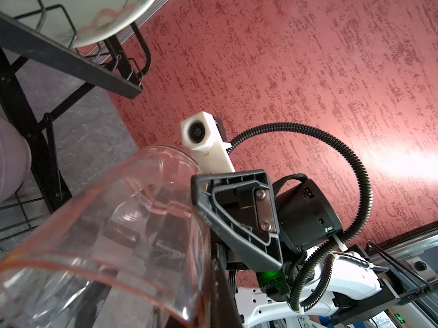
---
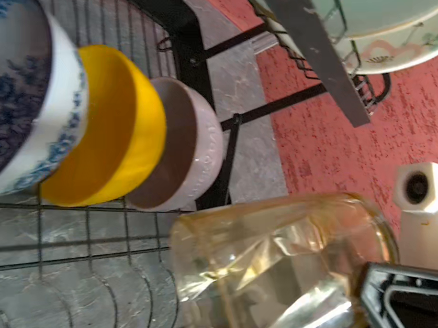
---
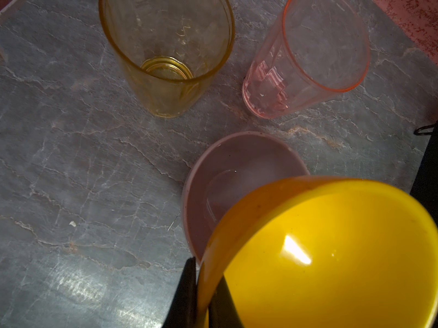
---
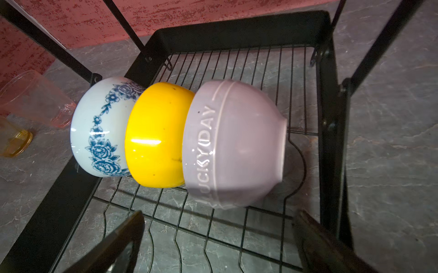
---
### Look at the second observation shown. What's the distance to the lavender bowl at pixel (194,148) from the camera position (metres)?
Maybe 0.276 m.

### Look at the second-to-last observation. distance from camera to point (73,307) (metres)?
0.150 m, roughly.

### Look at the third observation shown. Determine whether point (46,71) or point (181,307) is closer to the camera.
Point (181,307) is the nearer one.

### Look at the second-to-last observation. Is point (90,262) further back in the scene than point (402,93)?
No.

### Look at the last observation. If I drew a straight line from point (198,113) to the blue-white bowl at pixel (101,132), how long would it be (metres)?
Best guess: 0.102 m.

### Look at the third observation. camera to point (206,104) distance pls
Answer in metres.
Roughly 0.211 m.

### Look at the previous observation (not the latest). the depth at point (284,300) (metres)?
Approximately 0.117 m.

